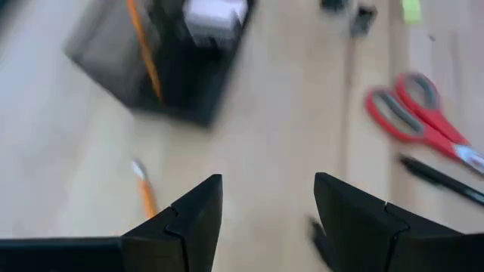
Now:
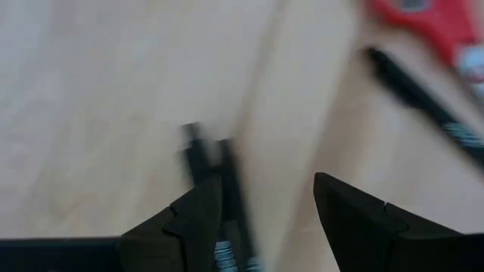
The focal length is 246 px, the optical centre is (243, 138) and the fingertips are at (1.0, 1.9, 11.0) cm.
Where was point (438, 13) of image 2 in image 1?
[432, 129]
